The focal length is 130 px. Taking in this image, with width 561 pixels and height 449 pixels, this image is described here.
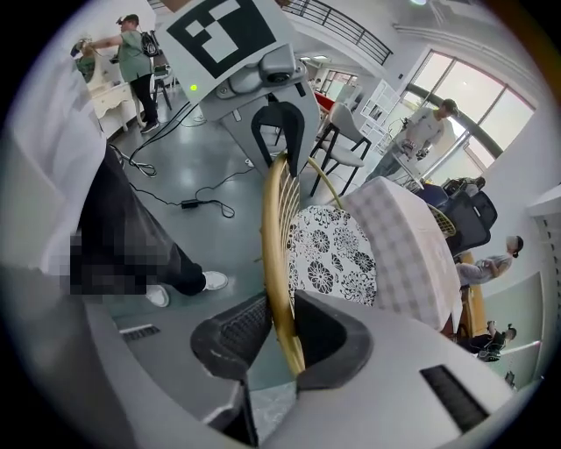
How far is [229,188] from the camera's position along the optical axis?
0.998m

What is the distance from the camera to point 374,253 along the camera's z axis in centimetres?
48.2

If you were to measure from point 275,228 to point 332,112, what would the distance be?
131.1cm

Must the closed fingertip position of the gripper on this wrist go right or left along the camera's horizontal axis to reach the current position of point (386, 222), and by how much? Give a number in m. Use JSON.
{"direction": "right", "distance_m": 0.413}

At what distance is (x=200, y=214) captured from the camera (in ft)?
2.729

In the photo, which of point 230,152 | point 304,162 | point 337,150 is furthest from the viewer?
point 230,152

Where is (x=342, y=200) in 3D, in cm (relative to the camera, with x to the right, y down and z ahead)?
(32.2, -13.6, 67.5)

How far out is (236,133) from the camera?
116mm

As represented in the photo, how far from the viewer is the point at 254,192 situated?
1.056m

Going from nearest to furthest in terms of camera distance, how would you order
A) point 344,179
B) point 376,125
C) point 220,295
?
point 220,295, point 344,179, point 376,125

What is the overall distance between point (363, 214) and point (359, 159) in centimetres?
90.7

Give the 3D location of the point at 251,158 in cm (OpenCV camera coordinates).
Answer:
(-3.7, -7.9, 14.2)

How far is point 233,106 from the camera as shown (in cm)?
9.5

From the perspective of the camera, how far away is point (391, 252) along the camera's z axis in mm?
411

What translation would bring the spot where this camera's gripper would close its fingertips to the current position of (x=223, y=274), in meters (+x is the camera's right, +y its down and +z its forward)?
(-0.333, 0.232, 0.592)

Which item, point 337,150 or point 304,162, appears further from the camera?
point 337,150

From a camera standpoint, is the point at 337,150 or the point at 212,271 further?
the point at 337,150

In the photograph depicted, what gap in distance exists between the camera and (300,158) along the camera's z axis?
15.1 centimetres

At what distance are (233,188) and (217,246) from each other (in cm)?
49.9

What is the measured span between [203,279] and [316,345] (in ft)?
2.332

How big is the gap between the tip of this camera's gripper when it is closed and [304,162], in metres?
0.147

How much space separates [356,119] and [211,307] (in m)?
4.733

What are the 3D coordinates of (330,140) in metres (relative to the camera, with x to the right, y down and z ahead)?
(0.424, -0.765, 1.036)

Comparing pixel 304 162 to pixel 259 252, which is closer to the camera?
pixel 304 162

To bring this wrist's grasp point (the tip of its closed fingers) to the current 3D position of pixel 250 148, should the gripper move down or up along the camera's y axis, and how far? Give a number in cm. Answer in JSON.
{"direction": "up", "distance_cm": 13.9}

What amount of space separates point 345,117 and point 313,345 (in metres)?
1.499

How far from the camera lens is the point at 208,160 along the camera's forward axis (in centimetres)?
107.7
